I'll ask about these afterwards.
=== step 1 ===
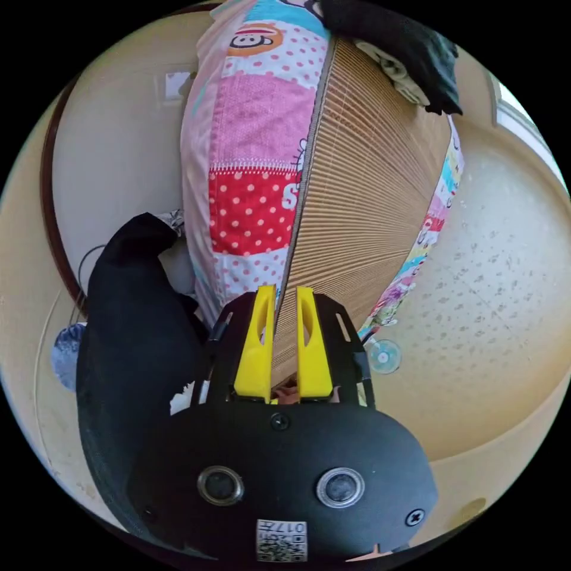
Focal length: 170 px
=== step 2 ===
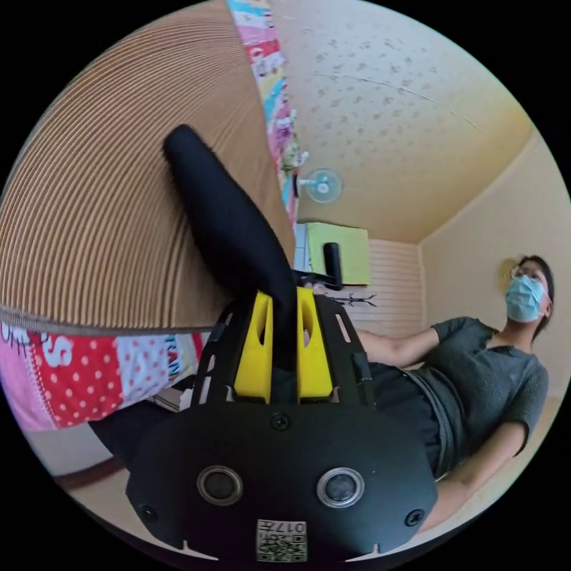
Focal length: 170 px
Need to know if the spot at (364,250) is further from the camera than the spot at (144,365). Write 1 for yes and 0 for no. 1
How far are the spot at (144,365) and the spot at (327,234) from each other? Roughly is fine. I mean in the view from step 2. around 257 cm
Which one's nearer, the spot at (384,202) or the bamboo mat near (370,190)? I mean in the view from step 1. the bamboo mat near (370,190)
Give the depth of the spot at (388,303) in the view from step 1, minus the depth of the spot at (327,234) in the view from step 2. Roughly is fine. -127 cm
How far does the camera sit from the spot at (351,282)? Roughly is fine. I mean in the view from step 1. around 51 cm
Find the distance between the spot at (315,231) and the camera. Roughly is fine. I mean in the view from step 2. around 239 cm
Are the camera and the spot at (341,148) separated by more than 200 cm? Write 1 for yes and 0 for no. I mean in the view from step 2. 0
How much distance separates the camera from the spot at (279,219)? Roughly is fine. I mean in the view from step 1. around 22 cm
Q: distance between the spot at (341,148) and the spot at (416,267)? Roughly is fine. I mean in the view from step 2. around 255 cm
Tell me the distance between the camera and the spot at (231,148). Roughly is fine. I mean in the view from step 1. around 14 cm
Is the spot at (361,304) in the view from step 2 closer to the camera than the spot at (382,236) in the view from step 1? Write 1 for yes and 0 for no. 0
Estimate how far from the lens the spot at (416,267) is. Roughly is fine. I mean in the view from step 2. around 259 cm
